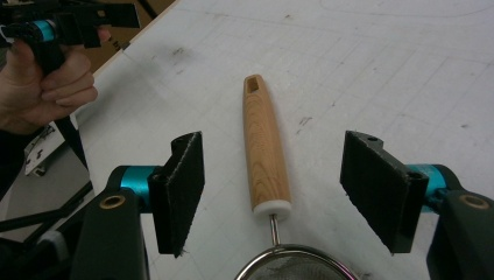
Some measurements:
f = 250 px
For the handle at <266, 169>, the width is 2.2 cm.
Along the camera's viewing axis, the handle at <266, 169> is 14.2 cm out.
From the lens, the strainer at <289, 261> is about 11.6 cm away.
